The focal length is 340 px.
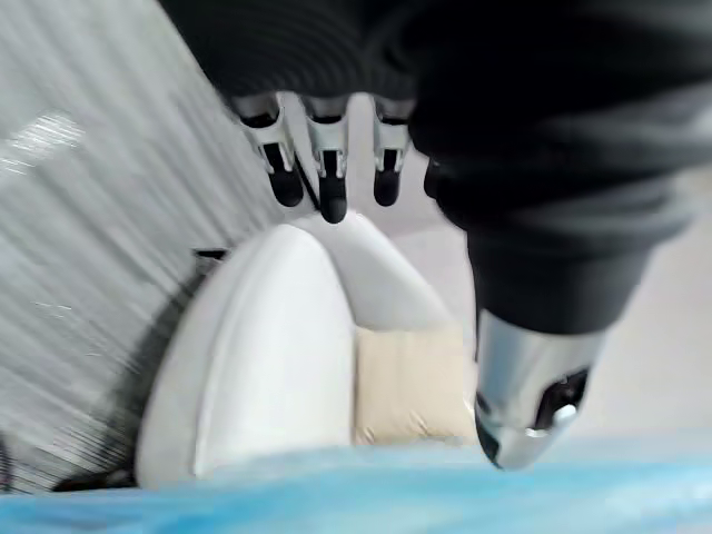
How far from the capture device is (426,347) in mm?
931

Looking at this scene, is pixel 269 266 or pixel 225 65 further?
pixel 269 266

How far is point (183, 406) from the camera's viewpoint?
0.505m

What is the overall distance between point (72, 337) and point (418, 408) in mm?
741

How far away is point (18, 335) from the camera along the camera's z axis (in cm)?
53.8

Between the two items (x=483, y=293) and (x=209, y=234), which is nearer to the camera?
(x=483, y=293)

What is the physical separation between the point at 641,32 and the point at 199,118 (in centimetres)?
130.1

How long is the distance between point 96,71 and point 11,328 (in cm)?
59.6

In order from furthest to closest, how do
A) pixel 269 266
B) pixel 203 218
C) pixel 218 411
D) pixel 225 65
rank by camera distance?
pixel 203 218
pixel 269 266
pixel 218 411
pixel 225 65

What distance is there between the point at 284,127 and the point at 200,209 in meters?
1.016

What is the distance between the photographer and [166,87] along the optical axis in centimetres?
97.4

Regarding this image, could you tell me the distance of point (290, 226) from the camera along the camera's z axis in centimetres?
84.4

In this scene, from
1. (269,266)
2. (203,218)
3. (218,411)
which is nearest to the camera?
(218,411)

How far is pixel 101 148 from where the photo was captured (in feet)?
2.445

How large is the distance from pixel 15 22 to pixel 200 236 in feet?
1.833

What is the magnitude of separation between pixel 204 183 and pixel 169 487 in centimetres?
88.1

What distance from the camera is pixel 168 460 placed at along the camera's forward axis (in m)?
0.473

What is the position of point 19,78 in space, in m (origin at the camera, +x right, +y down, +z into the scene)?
(-0.632, -0.359, 0.601)

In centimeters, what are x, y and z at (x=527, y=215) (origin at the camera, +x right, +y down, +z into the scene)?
(2.4, -0.9, 4.9)

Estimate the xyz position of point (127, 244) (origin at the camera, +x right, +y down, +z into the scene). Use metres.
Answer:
(-0.543, -0.072, 0.767)

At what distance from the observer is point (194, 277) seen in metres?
0.952

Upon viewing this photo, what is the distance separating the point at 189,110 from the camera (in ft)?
3.479

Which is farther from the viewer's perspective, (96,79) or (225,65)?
(96,79)
